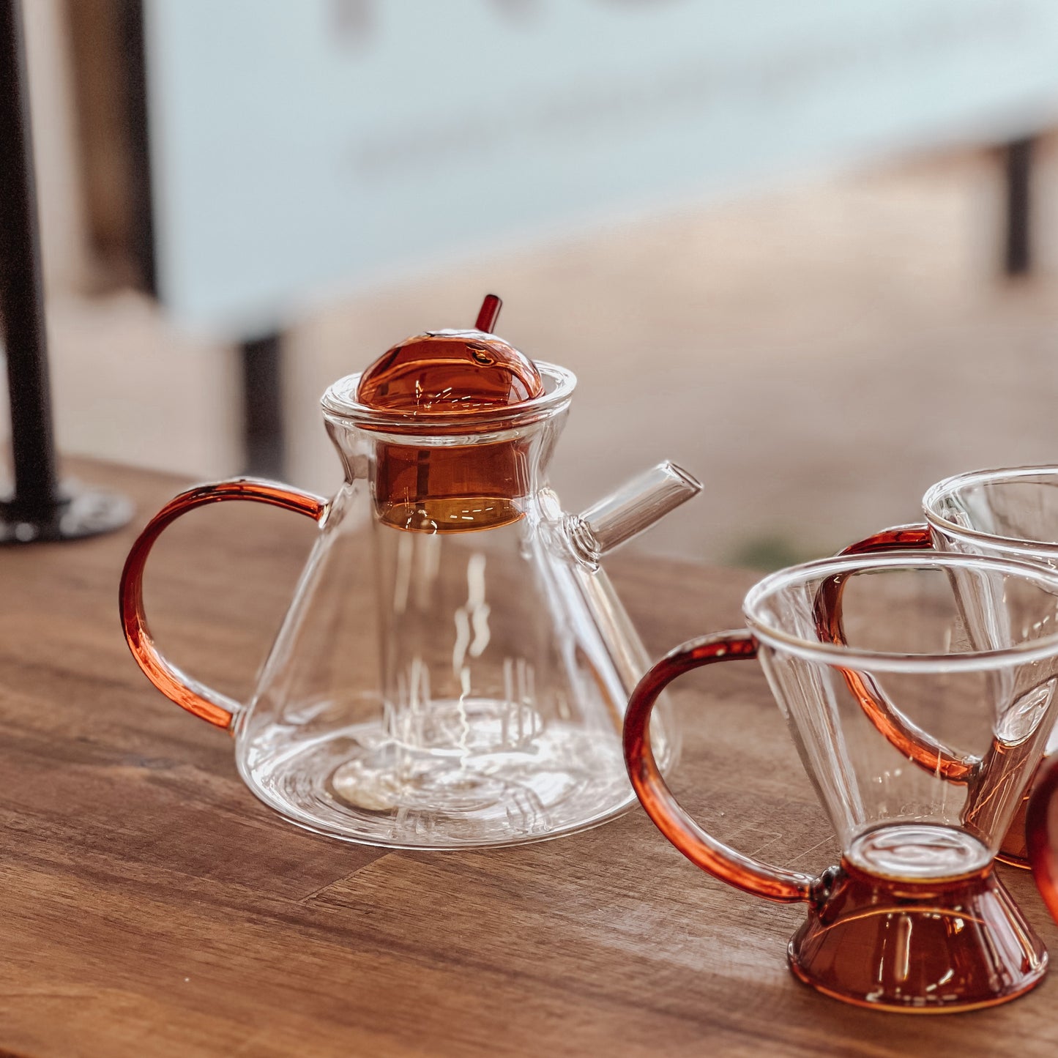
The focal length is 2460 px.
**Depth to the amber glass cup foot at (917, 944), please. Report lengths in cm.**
The amber glass cup foot at (917, 944) sits about 60.7 cm away.

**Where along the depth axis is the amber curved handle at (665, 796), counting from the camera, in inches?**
Looks like 24.3 in.

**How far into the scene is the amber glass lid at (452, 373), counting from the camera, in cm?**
69.1 cm from the camera.

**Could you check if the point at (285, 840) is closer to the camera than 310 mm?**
no

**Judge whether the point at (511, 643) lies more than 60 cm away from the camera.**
yes

